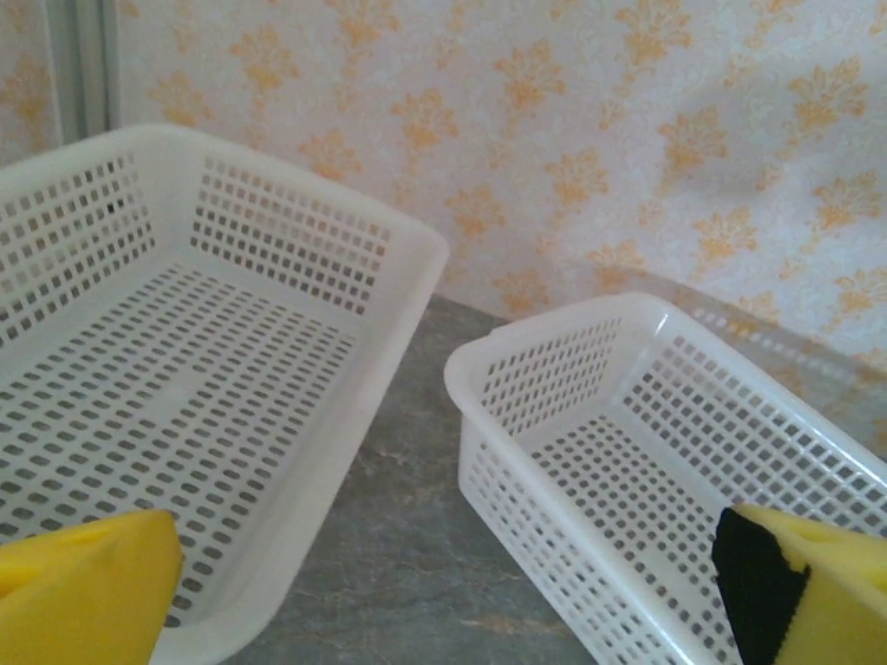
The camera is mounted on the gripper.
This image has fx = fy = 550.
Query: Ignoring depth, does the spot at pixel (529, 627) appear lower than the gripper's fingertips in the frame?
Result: yes
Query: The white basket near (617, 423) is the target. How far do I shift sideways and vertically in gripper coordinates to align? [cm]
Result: right 15.3 cm, down 20.9 cm
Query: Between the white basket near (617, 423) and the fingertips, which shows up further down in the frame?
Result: the fingertips
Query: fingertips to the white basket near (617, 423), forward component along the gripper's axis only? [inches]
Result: 13.1 in
